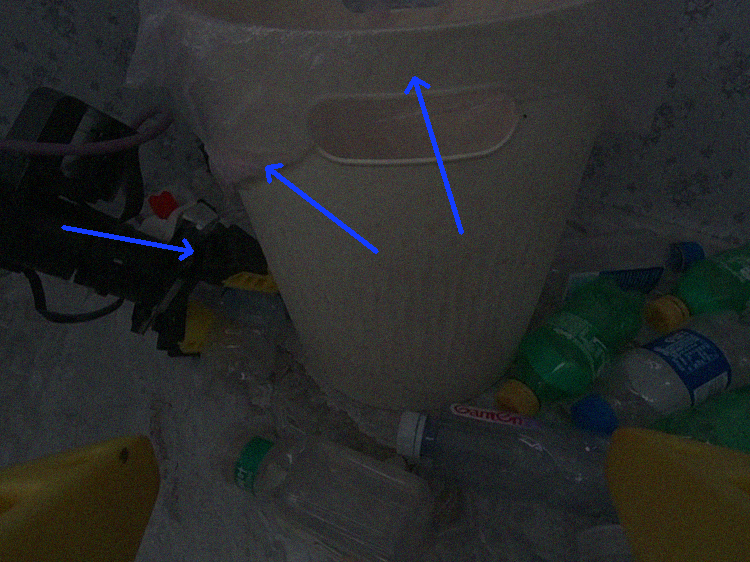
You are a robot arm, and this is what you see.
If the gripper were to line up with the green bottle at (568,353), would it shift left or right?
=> Looks like right.
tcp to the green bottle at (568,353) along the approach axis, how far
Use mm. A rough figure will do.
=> About 223 millimetres along the axis.
